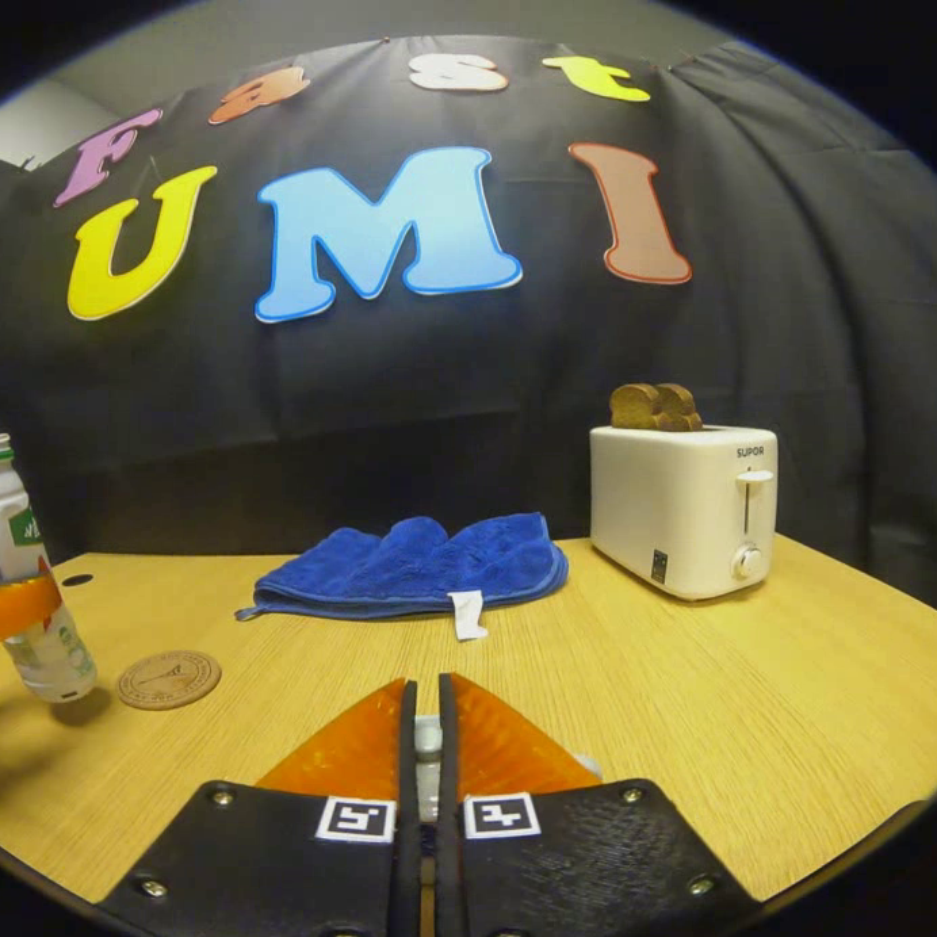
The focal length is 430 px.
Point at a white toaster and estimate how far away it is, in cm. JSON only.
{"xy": [685, 485], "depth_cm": 30.5}
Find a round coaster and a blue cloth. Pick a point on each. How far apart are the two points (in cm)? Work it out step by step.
Round coaster: pixel (168, 679), depth ≈ 25.4 cm
Blue cloth: pixel (366, 577), depth ≈ 37.7 cm
Gap in the image plane ≈ 15.2 cm
Depth gap = 37.7 - 25.4 = 12.3 cm
Distance = √(gap in the image plane² + depth gap²) = √(15.2² + 12.3²) = 19.6 cm
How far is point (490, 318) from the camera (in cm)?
55.1
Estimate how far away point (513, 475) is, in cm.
58.2
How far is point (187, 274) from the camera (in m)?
0.57
